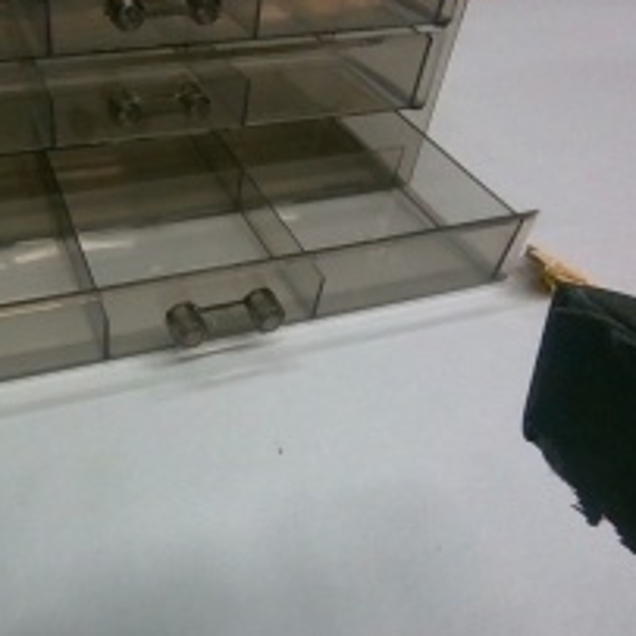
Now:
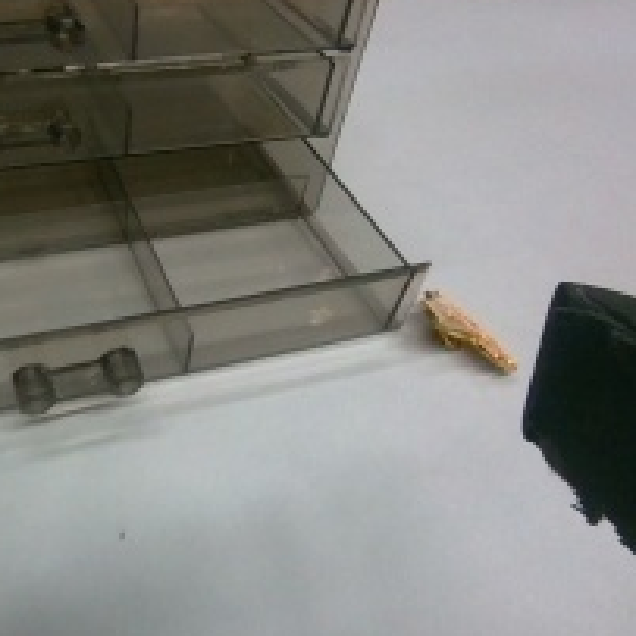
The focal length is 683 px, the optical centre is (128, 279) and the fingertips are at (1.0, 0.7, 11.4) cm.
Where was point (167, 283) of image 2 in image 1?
[291, 235]
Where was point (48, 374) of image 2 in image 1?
[199, 311]
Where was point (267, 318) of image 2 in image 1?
[388, 265]
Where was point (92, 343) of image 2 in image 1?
[236, 283]
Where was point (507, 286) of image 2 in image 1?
[602, 242]
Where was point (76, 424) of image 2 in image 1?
[222, 361]
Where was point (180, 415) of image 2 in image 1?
[315, 352]
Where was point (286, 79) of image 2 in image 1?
[386, 55]
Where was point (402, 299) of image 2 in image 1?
[508, 250]
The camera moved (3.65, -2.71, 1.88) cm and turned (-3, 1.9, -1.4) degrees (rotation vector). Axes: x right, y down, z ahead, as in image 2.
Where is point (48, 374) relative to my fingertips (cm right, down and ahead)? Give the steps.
Same point in image 1: (199, 311)
Lens distortion: small
Corrected for the turn = (199, 311) rotated by (3, -1.9, 1.4) degrees = (176, 277)
Shift in x = 176 - 48 = 128 px
Pixels from centre = 176 - 128 = 48 px
Depth = (focal length · move right - pixels from centre · move ahead) / shift = (683 · 3.65 - 48 · 1.88) / 128 = (2492.95 - 90.24) / 128 = 2402.71 / 128 = 18.8 cm
Right of the camera = (x - centre x) · depth / focal length = (48 - 128) · 18.8 / 683 = -2.2 cm
Down from the camera = (y - centre y) · depth / focal length = (374 - 279) · 18.8 / 683 = 2.6 cm
Offset = (right, down, depth) - fingertips = (-2.2, 2.6, 18.8) - (1.0, 0.7, 11.4) = (-3.2, 1.9, 7.4) cm
Between the fingers? no
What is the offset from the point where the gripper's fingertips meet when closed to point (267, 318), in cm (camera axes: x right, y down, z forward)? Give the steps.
Same point in image 1: (388, 265)
Lens distortion: small
Corrected for the turn = (388, 265) rotated by (3, -1.9, 1.4) degrees = (364, 236)
Shift in x = 364 - 267 = 97 px
Pixels from centre = 364 - 128 = 236 px
Depth = (focal length · move right - pixels from centre · move ahead) / shift = (683 · 3.65 - 236 · 1.88) / 97 = (2492.95 - 443.68) / 97 = 2049.27 / 97 = 21.1 cm
Right of the camera = (x - centre x) · depth / focal length = (267 - 128) · 21.1 / 683 = 4.3 cm
Down from the camera = (y - centre y) · depth / focal length = (318 - 279) · 21.1 / 683 = 1.2 cm
Offset = (right, down, depth) - fingertips = (4.3, 1.2, 21.1) - (1.0, 0.7, 11.4) = (3.3, 0.5, 9.7) cm
Between the fingers? no
